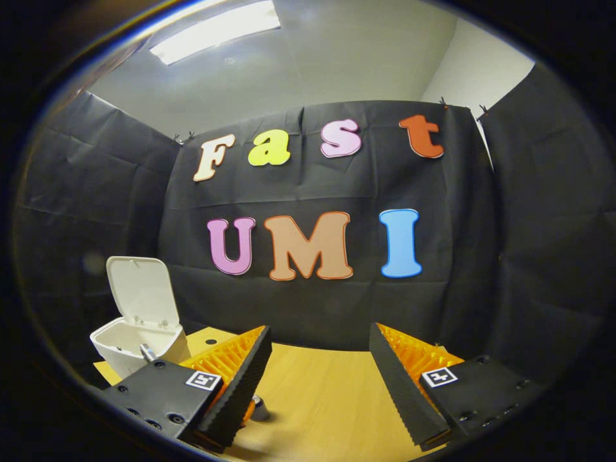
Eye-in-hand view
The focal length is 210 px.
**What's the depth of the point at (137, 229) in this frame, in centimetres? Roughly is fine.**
roughly 101 cm

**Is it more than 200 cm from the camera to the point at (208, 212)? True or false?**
false

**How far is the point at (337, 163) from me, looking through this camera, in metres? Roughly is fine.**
roughly 0.87 m

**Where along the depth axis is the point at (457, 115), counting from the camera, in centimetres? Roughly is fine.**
roughly 75 cm

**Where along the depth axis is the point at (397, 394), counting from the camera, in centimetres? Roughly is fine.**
roughly 6 cm

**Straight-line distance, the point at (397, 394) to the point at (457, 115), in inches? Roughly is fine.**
roughly 51 in

